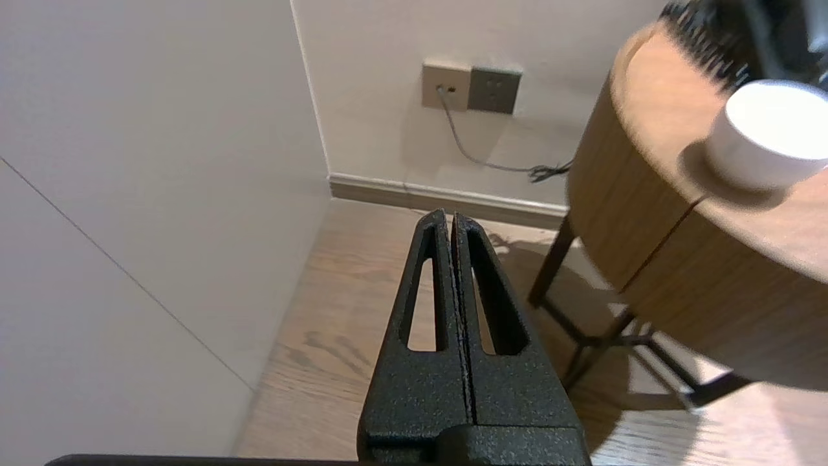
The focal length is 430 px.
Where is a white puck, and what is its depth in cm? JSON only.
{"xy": [766, 132], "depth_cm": 29.5}
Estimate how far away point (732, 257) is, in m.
0.315
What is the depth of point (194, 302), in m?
0.568
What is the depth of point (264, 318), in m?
0.785
